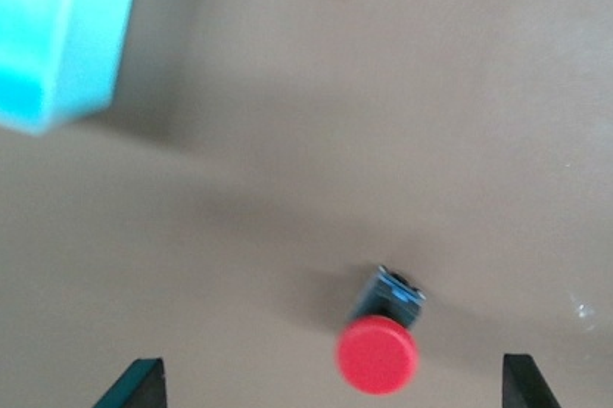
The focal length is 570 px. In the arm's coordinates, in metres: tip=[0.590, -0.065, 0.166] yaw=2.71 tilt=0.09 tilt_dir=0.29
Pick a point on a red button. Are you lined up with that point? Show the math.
Red button: pixel (376, 352)
Where the gripper would land: (374, 217)
Error right in the picture ≈ 0.004 m
Error up in the picture ≈ -0.045 m
Picture right, in the arm's axes = (cos(yaw), sin(yaw)) = (cos(2.71), sin(2.71)) = (-0.908, 0.418)
Picture up, in the arm's axes = (-sin(yaw), cos(yaw)) = (-0.418, -0.908)
Move = error right * picture right + error up * picture up = 0.004 * (-0.908, 0.418) + (-0.045) * (-0.418, -0.908) = (0.015, 0.043) m
New position = tip + move = (0.590, -0.065) + (0.015, 0.043) = (0.605, -0.022) m
Distance to move = sqrt(0.015^2 + 0.043^2) = 0.046 m
Lined up (within 0.02 m)? 0.046 >= 0.02, so no
